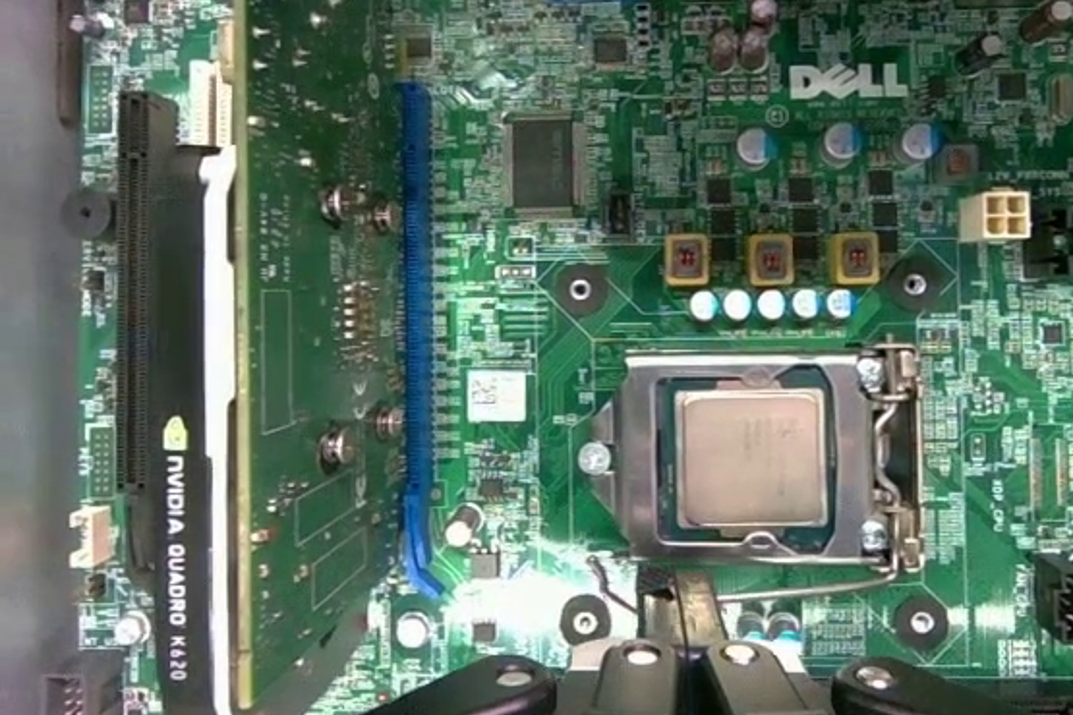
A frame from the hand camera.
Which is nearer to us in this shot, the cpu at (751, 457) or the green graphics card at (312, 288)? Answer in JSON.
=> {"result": "green graphics card"}
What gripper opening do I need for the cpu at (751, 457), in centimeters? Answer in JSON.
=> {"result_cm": 3.2}
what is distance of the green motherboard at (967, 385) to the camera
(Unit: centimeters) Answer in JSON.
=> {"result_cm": 17.1}
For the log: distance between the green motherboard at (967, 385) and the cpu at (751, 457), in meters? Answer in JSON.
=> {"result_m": 0.052}
